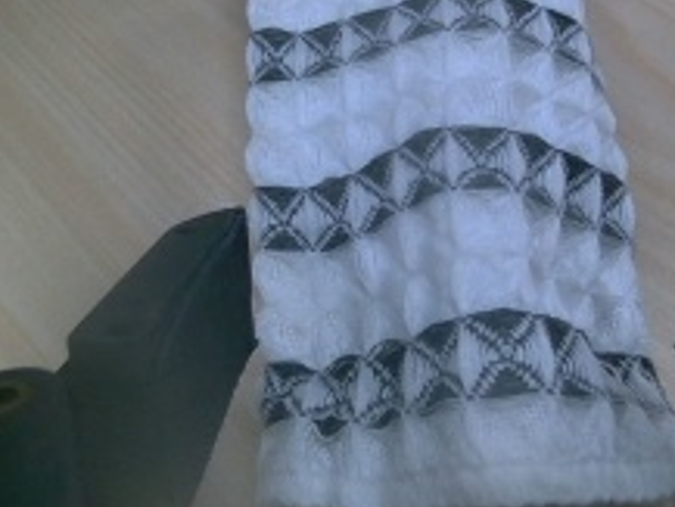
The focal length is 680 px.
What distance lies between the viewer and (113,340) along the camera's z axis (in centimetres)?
6.9

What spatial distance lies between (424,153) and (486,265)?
2.4 cm

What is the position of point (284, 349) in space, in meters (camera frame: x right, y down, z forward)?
(-0.008, 0.015, 0.109)

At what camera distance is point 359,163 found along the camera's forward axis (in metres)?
0.122

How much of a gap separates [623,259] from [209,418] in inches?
2.45

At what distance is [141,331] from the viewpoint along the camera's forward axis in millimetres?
69

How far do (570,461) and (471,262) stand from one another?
30 mm

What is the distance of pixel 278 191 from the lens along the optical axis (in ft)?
0.419

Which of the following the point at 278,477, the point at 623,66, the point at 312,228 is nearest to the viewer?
the point at 278,477

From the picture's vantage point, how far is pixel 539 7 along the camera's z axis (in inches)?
5.02

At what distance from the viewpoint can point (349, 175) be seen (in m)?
0.122

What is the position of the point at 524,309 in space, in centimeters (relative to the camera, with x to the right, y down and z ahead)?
(2.6, 0.8, 9.4)

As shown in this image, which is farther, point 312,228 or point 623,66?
point 623,66

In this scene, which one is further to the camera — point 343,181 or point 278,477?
point 343,181

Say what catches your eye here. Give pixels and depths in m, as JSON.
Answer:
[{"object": "cloth", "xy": [449, 197], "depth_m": 0.105}]

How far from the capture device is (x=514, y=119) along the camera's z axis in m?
0.113

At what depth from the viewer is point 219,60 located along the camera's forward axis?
168 mm
